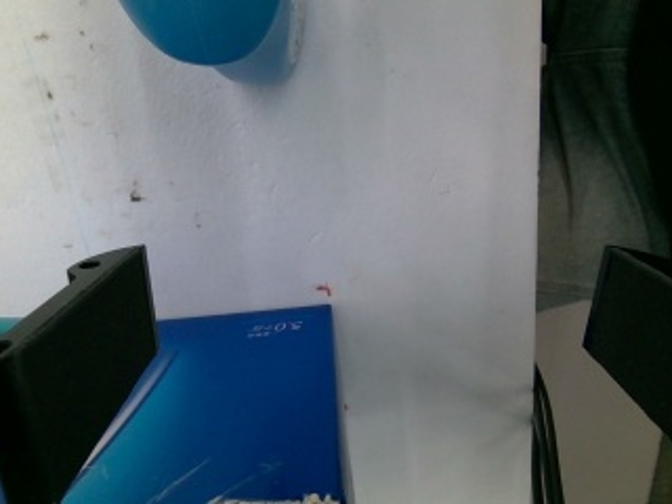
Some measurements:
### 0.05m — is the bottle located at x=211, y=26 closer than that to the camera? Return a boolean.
False

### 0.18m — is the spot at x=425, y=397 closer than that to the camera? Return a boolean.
False

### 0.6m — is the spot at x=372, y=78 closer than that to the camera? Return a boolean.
True

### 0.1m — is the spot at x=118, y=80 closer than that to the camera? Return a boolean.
False

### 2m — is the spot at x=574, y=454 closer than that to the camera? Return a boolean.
True

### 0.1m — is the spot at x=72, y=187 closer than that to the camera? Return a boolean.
False

